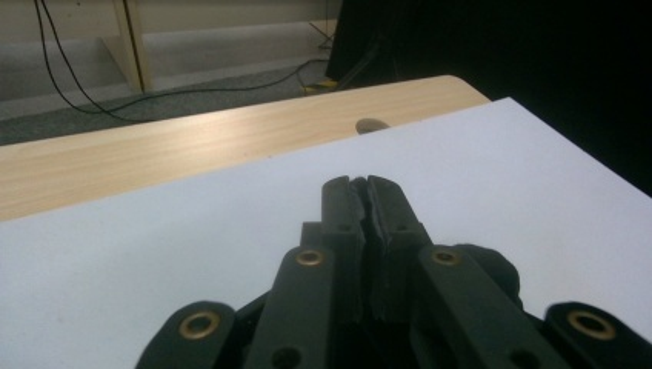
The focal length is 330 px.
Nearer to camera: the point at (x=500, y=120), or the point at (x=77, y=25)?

The point at (x=500, y=120).

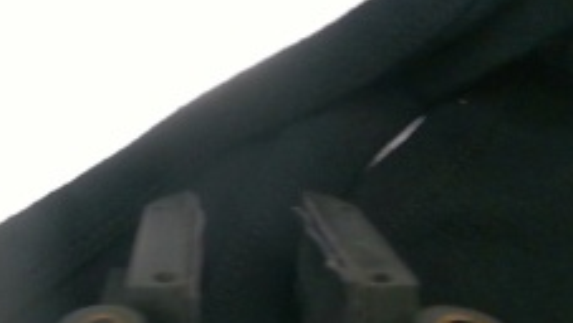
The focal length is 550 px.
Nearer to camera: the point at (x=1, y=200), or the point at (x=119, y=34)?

The point at (x=1, y=200).

